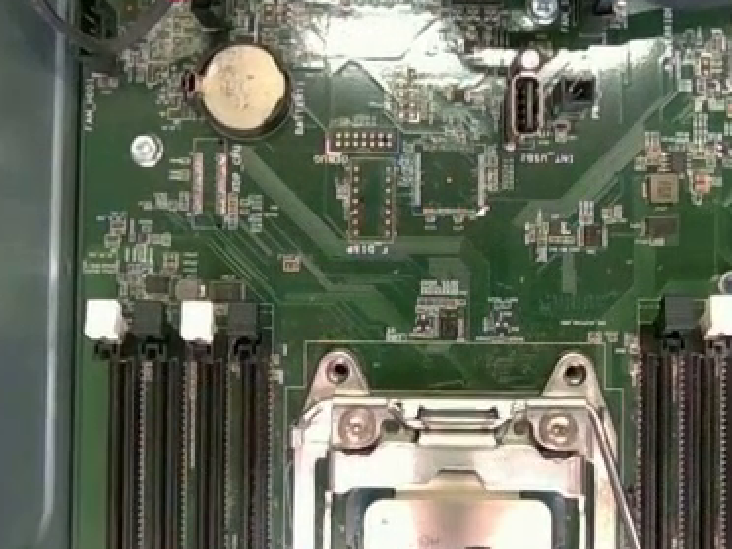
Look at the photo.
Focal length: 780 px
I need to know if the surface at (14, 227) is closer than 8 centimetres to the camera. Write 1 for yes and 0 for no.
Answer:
0
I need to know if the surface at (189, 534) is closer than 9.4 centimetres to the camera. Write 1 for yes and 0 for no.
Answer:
0
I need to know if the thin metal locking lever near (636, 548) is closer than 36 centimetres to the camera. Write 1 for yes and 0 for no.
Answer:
1
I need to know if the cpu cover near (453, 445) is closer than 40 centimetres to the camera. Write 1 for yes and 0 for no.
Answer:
1
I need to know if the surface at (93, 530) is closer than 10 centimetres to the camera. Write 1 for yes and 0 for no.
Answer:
0
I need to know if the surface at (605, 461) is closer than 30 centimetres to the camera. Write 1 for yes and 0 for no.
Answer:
1
